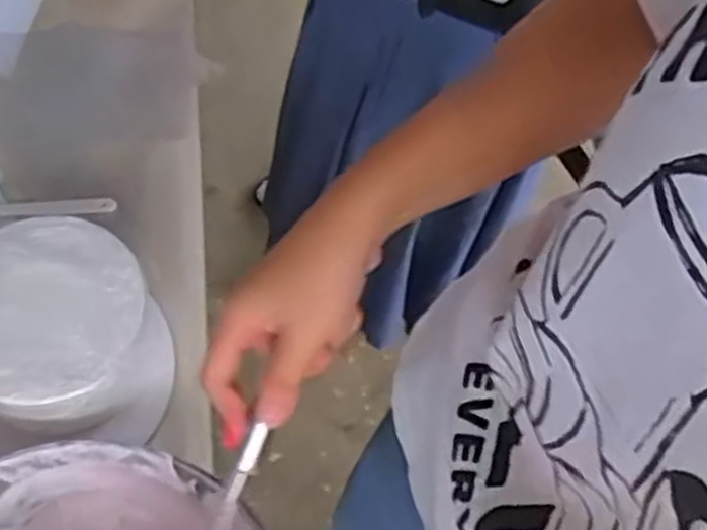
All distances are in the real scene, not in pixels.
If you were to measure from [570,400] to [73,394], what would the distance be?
33.5 centimetres

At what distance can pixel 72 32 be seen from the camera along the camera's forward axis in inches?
29.33

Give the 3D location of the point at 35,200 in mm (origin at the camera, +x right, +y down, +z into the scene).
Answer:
(-286, -58, 666)

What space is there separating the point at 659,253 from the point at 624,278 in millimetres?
19

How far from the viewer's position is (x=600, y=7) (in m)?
0.414

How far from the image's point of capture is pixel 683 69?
25.4cm

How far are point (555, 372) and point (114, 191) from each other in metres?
0.478

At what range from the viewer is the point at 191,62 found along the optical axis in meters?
0.765

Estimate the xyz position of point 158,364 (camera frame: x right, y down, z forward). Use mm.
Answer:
(-154, 78, 599)

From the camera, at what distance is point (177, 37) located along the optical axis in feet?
2.573

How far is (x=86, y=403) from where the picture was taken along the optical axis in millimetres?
534

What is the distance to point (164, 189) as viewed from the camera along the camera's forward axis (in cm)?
72.0

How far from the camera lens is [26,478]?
20.16 inches

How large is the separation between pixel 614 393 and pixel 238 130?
1284 millimetres

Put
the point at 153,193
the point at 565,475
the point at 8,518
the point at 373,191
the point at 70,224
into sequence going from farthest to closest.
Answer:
the point at 153,193 → the point at 70,224 → the point at 8,518 → the point at 373,191 → the point at 565,475

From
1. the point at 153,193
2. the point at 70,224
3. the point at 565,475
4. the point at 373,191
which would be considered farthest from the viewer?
the point at 153,193

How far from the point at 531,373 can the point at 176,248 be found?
1.370 feet

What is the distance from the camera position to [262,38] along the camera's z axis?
55.20 inches

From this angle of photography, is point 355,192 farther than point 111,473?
No

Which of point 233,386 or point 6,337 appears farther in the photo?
point 6,337

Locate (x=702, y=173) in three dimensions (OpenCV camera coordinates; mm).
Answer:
(94, -26, 243)

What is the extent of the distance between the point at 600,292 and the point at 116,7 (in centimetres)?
65.9
